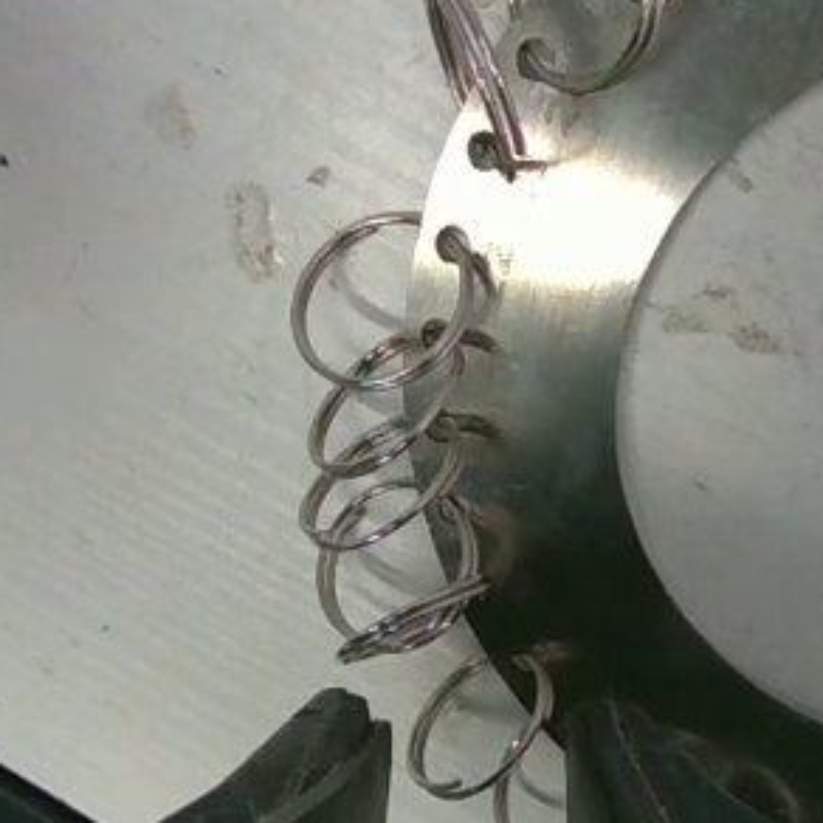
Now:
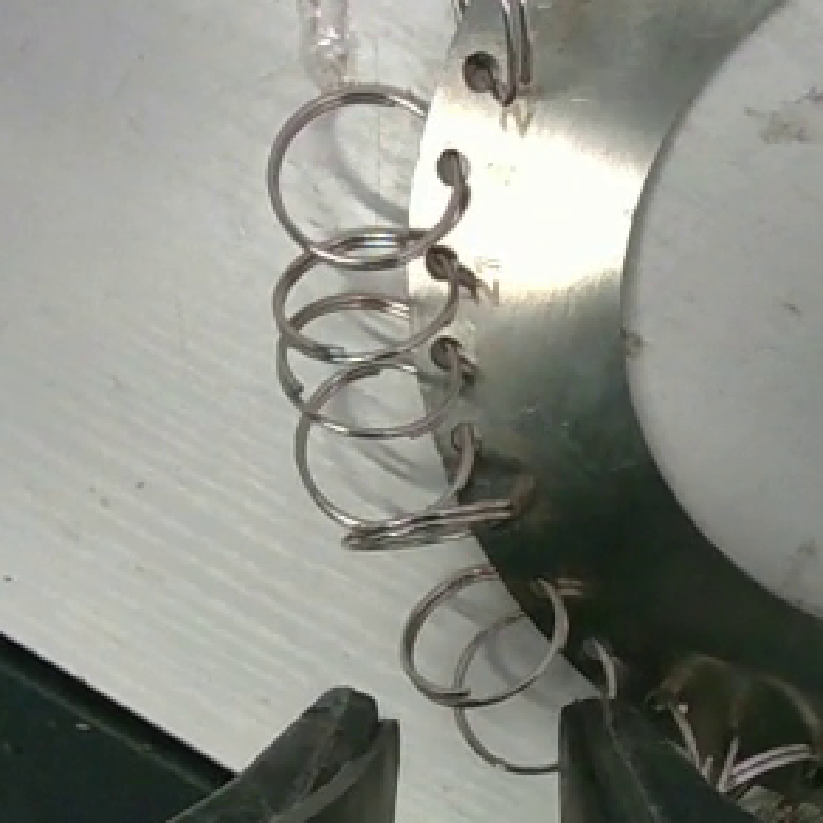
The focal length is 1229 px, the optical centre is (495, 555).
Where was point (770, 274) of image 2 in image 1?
[678, 454]
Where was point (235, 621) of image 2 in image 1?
[199, 753]
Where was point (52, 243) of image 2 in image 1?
[14, 409]
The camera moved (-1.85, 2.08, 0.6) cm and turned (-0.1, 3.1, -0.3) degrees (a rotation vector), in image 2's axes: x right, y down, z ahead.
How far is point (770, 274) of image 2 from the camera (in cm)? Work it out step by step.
Match in image 1: (678, 454)
Lens distortion: small
Without the rotation = (678, 454) rotated by (0.1, -3.1, 0.3) degrees = (611, 453)
Disparity in y = 453 - 274 = 179 px
Pixels from centre = 453 - 555 = -102 px
Depth = (focal length * move down - pixels from centre * move ahead) / disparity = (1229 * 2.08 - (-102) * 0.6) / 179 = (2556.32 - (-61.2)) / 179 = 2617.52 / 179 = 14.6 cm
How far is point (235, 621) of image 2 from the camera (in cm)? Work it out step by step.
Match in image 1: (199, 753)
Lens distortion: small
Without the rotation = (199, 753) rotated by (0.1, -3.1, 0.3) degrees = (127, 752)
Disparity in y = 752 - 621 = 131 px
Pixels from centre = 752 - 555 = 197 px
Depth = (focal length * move down - pixels from centre * move ahead) / disparity = (1229 * 2.08 - 197 * 0.6) / 131 = (2556.32 - 118.2) / 131 = 2438.12 / 131 = 18.6 cm
